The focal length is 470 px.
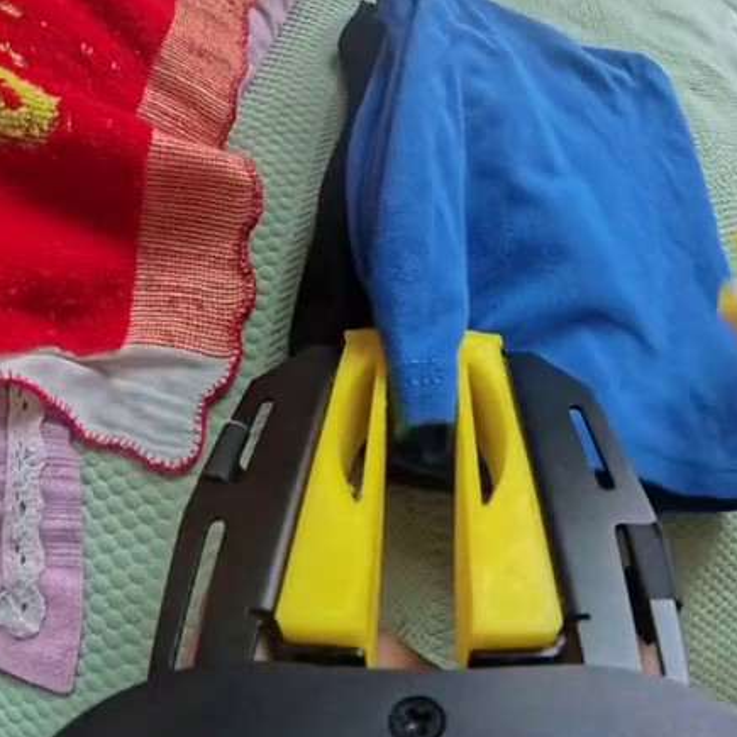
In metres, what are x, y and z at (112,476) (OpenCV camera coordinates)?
(-0.126, 0.053, 0.213)

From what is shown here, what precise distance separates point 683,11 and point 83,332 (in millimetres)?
950

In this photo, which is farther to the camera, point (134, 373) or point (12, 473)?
point (134, 373)

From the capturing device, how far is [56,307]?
0.20 meters

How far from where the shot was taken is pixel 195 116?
25.4 centimetres

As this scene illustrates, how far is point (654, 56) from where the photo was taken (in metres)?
0.45

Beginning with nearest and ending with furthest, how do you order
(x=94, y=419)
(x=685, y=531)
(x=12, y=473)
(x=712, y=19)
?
(x=12, y=473) < (x=94, y=419) < (x=685, y=531) < (x=712, y=19)

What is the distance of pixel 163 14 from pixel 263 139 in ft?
0.35

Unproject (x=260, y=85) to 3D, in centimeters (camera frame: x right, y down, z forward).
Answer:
(-8.4, -20.6, 31.0)

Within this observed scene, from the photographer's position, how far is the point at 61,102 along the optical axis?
17.4cm

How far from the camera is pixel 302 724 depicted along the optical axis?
0.05 metres

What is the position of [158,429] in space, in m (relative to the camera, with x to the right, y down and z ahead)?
(-0.104, 0.030, 0.222)

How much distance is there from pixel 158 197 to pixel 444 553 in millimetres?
241

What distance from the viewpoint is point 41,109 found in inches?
6.59

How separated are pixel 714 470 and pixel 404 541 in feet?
0.63

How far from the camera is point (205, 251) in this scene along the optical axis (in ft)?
0.82

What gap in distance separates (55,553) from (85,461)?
48 mm

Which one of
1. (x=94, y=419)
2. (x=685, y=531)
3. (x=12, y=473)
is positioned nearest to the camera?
(x=12, y=473)

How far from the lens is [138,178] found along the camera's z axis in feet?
0.70

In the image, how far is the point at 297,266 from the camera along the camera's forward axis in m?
0.27

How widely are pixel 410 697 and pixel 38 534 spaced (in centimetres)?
20.7

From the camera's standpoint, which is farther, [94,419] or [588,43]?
[588,43]
